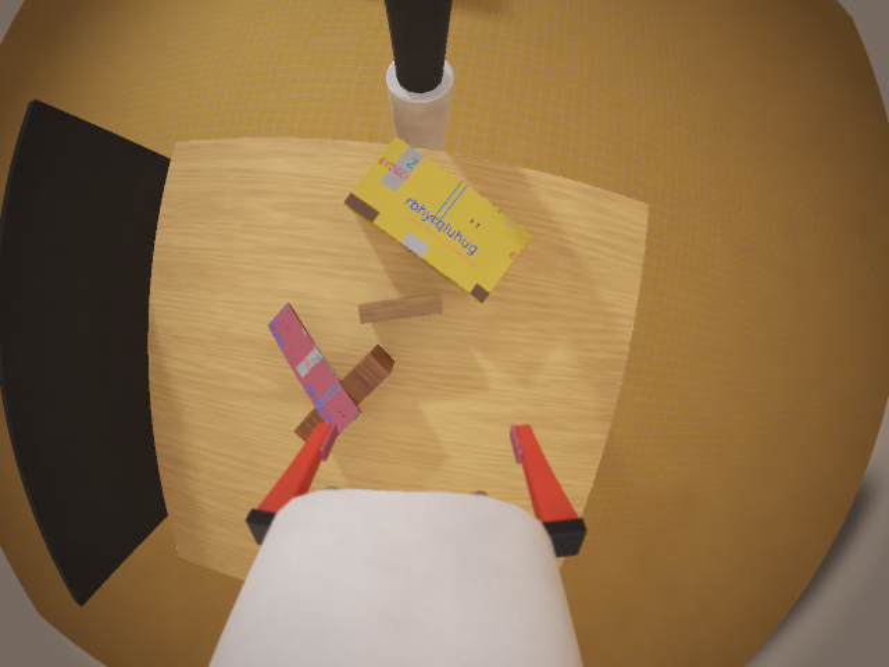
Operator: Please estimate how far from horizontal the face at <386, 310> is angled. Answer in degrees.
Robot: about 1 degree
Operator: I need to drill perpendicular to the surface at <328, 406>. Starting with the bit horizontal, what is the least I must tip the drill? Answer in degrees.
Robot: about 61 degrees
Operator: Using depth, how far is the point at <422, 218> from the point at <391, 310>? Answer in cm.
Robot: about 10.7cm
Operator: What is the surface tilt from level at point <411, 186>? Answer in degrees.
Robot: about 0 degrees
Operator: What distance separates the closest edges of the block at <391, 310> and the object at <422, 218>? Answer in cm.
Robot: about 1.9cm
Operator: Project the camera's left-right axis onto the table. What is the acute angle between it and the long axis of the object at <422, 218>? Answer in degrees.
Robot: about 36 degrees
